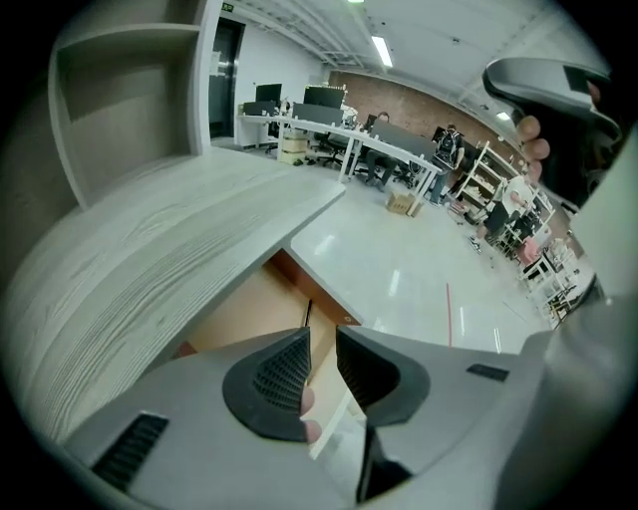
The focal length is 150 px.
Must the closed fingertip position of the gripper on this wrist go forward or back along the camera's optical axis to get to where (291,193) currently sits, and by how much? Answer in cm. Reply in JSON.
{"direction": "forward", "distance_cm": 5.4}

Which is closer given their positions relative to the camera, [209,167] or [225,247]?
[225,247]

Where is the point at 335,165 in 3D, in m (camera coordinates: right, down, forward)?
(0.305, -1.779, 2.822)

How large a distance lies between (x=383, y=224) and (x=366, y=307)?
106.4cm

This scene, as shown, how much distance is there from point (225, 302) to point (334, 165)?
10.597 ft

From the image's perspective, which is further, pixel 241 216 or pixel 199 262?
pixel 241 216

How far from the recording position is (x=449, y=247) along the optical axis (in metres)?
1.679

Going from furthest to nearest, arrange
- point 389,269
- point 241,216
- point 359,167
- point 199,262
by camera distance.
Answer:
point 359,167 → point 389,269 → point 241,216 → point 199,262

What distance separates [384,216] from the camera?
1.751m

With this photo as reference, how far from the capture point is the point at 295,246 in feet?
3.713

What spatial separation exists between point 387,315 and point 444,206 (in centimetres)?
364.6

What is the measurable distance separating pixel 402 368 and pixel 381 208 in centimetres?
210.3

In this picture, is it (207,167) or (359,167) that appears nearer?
(207,167)

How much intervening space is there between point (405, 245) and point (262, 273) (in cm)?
156.4

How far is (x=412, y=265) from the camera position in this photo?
126.6 centimetres

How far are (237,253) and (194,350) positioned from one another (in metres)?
0.160

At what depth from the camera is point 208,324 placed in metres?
0.158

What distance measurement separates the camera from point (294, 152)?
223.3cm

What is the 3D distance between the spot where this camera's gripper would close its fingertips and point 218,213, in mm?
133

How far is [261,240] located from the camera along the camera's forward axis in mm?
107

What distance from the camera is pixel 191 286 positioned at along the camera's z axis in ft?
0.233

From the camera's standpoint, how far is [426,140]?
1.289 meters

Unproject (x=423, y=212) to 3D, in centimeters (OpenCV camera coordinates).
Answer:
(174.9, -68.0, 223.0)

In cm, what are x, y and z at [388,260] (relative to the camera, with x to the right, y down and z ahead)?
(58.9, 7.0, 124.0)

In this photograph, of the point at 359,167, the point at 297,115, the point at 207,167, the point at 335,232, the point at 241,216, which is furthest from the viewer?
the point at 359,167

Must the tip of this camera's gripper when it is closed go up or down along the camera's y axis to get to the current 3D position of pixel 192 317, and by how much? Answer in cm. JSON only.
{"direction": "up", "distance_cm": 1.9}

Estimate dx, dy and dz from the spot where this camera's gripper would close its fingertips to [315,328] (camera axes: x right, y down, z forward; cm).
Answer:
(-1.6, 7.2, 12.3)
